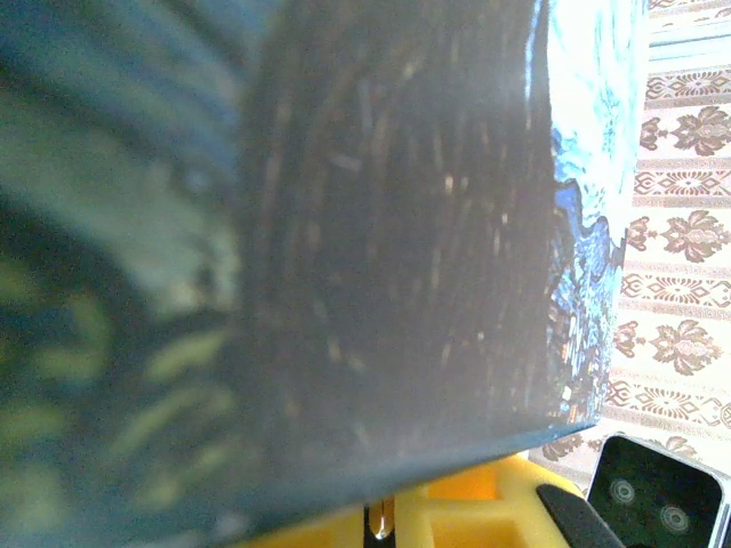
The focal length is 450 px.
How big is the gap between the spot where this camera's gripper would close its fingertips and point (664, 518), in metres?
0.139

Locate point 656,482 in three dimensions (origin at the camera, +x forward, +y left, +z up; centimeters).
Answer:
(16.8, -10.9, -7.9)

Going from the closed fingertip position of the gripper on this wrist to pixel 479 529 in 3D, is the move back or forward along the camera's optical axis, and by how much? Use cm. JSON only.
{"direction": "back", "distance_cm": 3.6}

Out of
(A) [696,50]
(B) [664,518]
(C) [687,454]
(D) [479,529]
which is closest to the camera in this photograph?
(D) [479,529]

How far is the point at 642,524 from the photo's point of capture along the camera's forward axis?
0.166m

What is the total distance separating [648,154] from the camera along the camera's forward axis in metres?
0.602

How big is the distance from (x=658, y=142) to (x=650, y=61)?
117mm

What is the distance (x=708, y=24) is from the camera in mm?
565

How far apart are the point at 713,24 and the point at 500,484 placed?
0.739 meters

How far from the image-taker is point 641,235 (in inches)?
23.12

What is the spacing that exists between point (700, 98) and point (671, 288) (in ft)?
0.848

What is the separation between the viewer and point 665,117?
600 millimetres

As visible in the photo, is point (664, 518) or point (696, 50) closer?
point (664, 518)

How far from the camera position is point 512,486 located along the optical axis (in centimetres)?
6.3

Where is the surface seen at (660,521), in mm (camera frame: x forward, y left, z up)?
(163, -108, -91)

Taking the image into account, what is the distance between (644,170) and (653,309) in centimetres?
19.1

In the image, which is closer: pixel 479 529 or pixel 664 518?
pixel 479 529

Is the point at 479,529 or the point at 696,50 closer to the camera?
the point at 479,529

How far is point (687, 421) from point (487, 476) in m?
0.600

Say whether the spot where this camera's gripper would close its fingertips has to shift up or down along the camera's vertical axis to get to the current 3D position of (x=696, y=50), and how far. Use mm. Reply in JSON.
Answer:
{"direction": "up", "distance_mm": 331}

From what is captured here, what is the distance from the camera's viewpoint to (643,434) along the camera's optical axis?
54.2cm

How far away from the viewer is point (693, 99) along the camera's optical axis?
58.8 centimetres

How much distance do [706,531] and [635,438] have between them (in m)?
0.036

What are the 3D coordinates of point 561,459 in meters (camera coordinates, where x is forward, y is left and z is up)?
(0.577, -0.251, -0.242)

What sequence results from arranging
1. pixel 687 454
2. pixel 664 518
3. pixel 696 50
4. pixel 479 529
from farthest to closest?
pixel 696 50 > pixel 687 454 > pixel 664 518 > pixel 479 529

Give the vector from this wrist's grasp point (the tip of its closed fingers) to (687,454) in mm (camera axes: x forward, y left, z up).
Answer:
(426, -373, -179)

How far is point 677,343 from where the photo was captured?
0.545m
